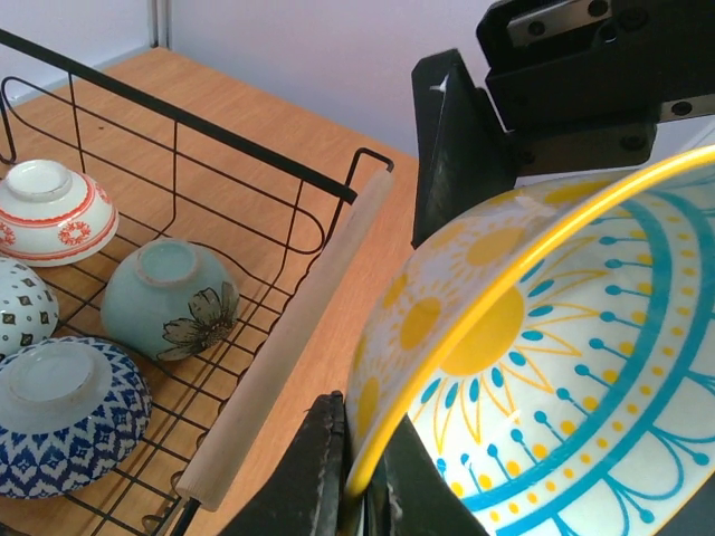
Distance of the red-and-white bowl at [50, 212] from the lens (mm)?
390
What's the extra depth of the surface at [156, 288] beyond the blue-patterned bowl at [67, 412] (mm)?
76
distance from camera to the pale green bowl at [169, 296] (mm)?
356
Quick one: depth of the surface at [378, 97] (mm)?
751
